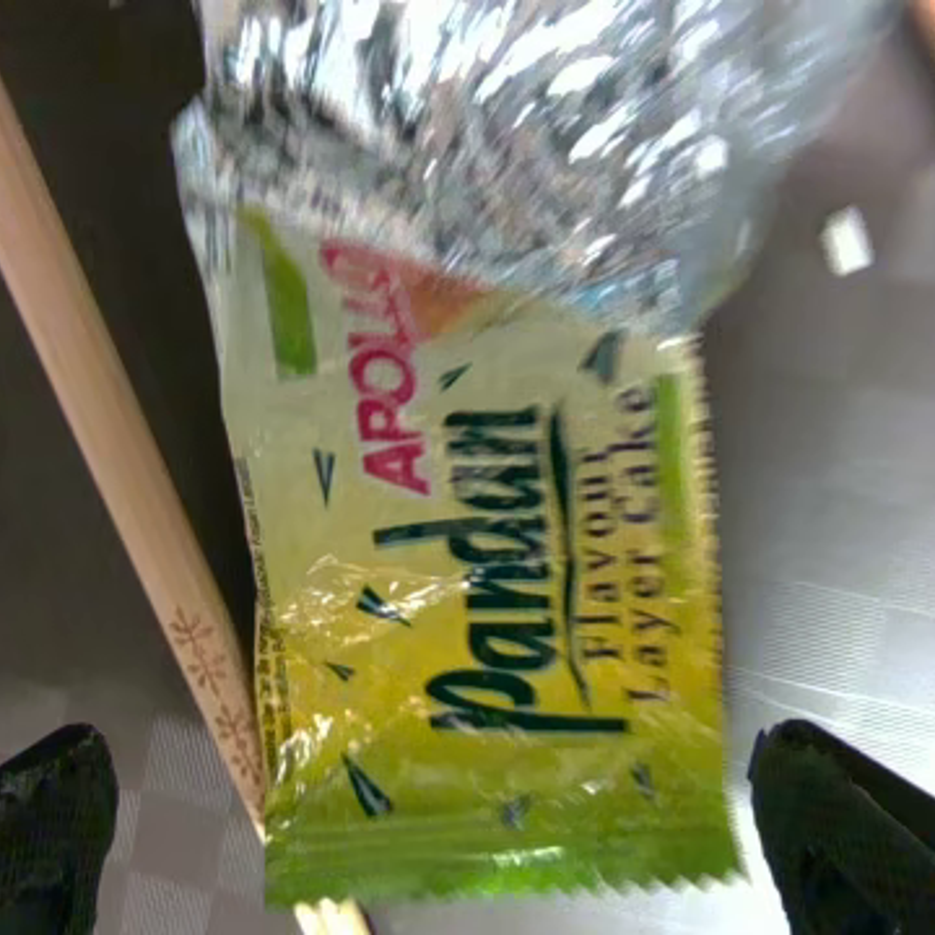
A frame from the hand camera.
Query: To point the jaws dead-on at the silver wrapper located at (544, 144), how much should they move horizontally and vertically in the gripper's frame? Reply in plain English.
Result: To center the silver wrapper located at (544, 144) on the tool axis, the gripper moves 0.011 metres to the right and 0.065 metres up.
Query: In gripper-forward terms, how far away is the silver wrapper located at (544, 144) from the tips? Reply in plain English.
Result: Along the tool axis, the silver wrapper located at (544, 144) sits beyond the tool tip by 0.017 metres.
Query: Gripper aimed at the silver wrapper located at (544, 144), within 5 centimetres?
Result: no
